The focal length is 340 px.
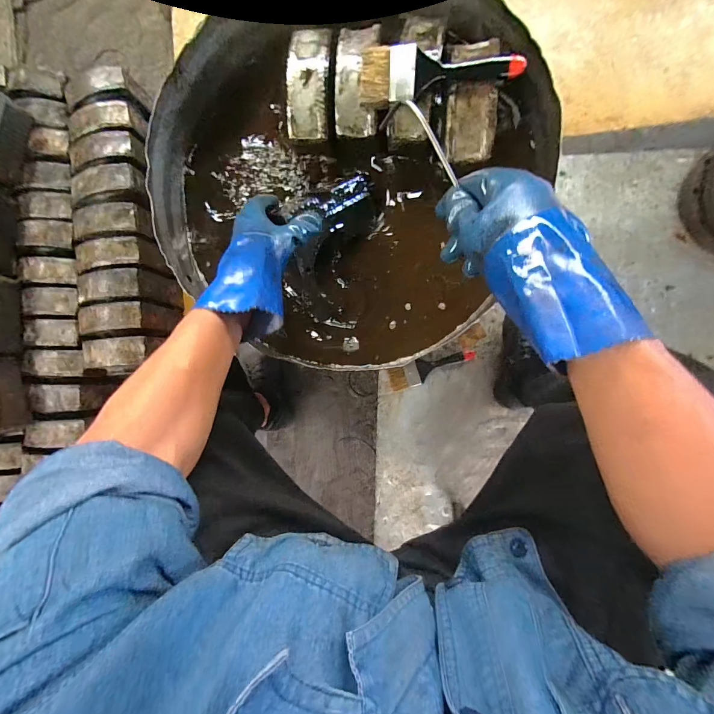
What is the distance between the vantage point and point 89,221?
0.79 m

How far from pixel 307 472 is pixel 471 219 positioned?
763 mm

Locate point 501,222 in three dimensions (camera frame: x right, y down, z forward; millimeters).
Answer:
(110, -102, 260)

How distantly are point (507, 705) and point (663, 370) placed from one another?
0.22m

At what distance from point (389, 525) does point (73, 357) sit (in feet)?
2.82

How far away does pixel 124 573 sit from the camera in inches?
7.79

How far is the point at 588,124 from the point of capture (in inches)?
34.84

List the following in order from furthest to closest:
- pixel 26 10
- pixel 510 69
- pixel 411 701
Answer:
1. pixel 26 10
2. pixel 510 69
3. pixel 411 701

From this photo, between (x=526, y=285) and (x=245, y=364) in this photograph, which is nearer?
(x=526, y=285)

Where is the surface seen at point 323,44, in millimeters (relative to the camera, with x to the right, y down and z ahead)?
(-48, -447, 491)

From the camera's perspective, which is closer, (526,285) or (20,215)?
(526,285)

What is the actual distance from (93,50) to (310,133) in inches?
42.09

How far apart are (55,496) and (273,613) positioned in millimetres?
169

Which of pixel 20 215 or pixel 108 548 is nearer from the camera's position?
pixel 108 548

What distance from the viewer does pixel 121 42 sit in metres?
1.02

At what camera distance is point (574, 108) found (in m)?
0.89

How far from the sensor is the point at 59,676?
15.3cm

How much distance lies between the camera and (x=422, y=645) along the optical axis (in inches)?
8.31

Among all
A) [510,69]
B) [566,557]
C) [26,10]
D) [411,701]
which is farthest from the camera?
[26,10]

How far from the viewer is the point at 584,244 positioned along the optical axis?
253 millimetres

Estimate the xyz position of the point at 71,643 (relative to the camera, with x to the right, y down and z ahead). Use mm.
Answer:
(-139, 139, 167)

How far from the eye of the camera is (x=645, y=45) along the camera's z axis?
84.0 centimetres

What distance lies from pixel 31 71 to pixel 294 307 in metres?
0.94
